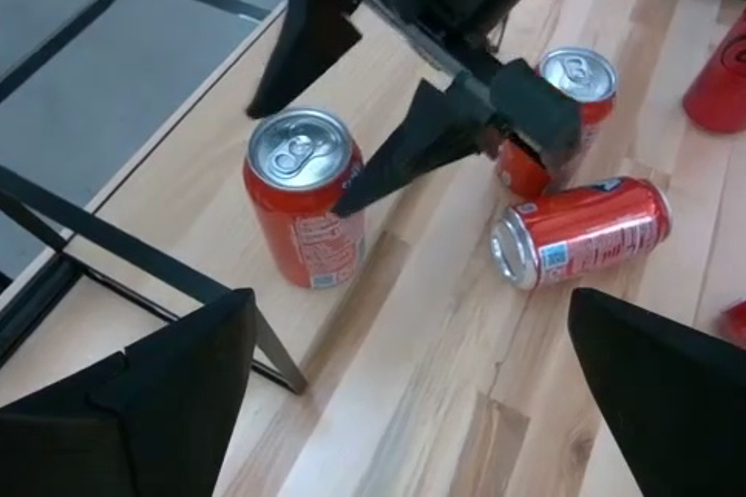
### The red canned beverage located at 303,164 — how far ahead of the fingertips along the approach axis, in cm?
16.6cm from the fingertips.

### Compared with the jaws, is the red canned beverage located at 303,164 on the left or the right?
I'm going with left.

